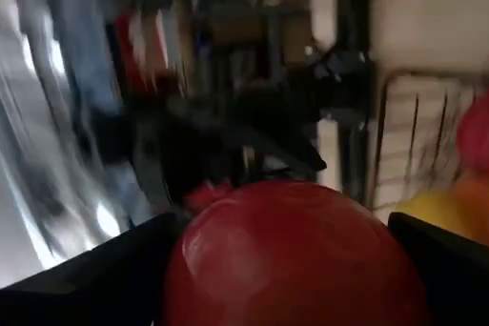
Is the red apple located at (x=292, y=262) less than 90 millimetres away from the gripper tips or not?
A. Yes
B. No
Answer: A
